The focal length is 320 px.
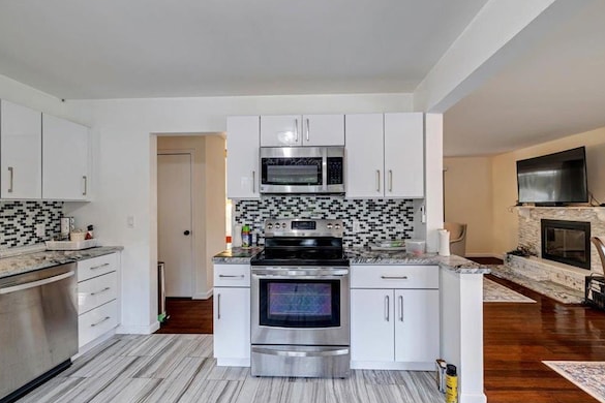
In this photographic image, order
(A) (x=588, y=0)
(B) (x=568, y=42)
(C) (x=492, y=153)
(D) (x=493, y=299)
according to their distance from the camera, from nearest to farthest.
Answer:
(A) (x=588, y=0), (B) (x=568, y=42), (D) (x=493, y=299), (C) (x=492, y=153)

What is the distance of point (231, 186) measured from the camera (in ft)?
9.55

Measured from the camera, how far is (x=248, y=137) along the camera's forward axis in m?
2.90

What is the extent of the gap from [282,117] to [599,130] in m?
5.02

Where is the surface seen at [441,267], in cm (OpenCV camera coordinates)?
(108, 51, 244)

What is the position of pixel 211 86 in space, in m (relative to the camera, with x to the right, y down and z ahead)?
(-0.85, -1.08, 2.97)

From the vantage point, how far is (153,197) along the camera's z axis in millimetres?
3393

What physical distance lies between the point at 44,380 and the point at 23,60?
2.46 metres

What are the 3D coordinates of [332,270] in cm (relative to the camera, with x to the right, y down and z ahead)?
(23, 53, 243)

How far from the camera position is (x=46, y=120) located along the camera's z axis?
9.20 ft

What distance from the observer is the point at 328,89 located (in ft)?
9.92

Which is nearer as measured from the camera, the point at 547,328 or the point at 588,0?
the point at 588,0

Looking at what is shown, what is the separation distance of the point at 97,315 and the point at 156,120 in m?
1.98

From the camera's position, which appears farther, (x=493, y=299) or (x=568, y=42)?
(x=493, y=299)

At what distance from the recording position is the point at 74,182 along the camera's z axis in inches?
122

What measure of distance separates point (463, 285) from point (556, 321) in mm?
2459

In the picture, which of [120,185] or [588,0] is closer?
[588,0]

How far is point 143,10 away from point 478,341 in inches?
114

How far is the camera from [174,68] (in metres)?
2.60

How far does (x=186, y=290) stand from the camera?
4455 mm

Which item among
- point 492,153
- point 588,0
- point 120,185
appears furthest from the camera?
point 492,153

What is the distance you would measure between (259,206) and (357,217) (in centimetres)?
99

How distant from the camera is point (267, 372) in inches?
96.1
